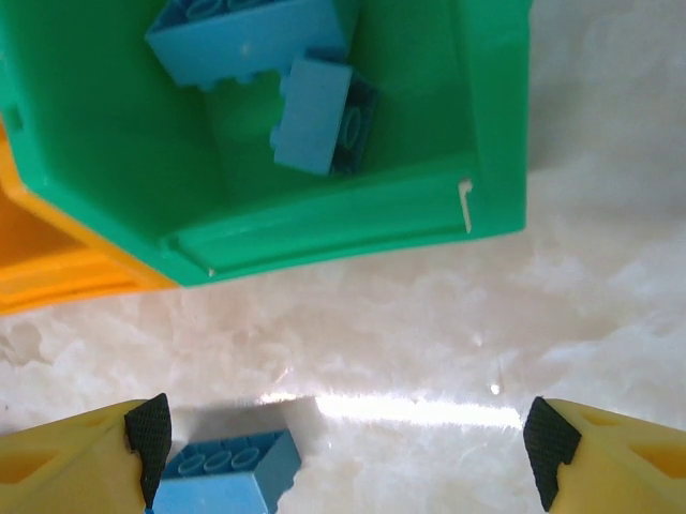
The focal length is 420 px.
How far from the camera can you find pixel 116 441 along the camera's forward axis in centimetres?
7.5

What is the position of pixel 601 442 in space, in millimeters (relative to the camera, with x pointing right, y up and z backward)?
(43, -30, -69)

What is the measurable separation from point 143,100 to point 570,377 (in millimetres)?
176

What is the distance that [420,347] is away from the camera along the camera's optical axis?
0.549 ft

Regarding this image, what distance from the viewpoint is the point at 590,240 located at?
140 mm

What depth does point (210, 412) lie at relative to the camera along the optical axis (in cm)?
21.0

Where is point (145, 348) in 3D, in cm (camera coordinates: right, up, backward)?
(-10.2, -4.5, -21.6)

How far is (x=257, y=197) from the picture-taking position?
0.559ft

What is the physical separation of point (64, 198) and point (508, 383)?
0.158m

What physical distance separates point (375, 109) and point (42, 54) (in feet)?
0.325

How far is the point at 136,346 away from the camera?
0.218 metres

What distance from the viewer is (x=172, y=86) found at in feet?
0.496

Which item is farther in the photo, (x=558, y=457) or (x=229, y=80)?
(x=229, y=80)

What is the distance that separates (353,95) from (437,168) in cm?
4.3

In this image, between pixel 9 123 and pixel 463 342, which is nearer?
pixel 9 123

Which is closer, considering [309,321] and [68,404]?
[309,321]

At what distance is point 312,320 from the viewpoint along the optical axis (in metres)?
0.181

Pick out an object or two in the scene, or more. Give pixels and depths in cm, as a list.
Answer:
- green bin (354, 209): 11.9 cm
- blue brick (220, 468): 18.7 cm
